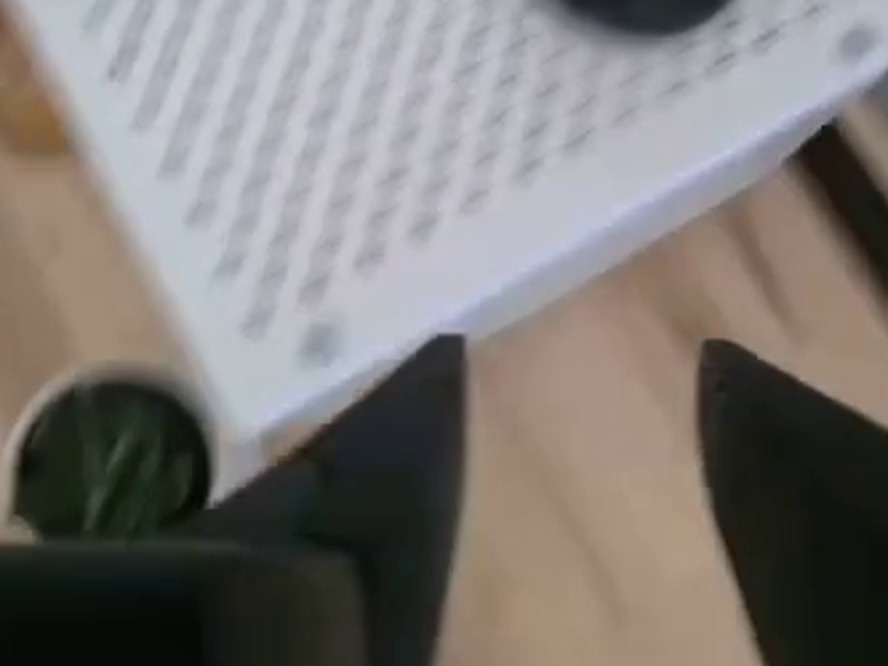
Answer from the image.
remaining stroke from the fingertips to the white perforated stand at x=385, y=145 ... 123 millimeters
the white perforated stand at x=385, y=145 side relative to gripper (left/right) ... left
